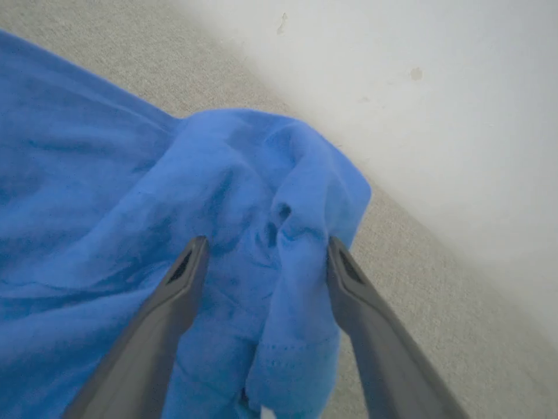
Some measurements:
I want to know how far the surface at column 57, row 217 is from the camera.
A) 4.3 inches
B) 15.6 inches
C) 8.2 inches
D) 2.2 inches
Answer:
A) 4.3 inches
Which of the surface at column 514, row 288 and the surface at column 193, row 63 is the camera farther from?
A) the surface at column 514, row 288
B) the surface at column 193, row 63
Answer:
A) the surface at column 514, row 288
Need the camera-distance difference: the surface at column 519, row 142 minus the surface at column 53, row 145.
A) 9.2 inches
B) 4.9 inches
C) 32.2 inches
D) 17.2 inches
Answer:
B) 4.9 inches
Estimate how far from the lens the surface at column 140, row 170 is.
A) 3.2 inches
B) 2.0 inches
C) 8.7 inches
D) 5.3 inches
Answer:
D) 5.3 inches
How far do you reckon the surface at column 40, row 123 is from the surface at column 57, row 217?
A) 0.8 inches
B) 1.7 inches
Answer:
B) 1.7 inches
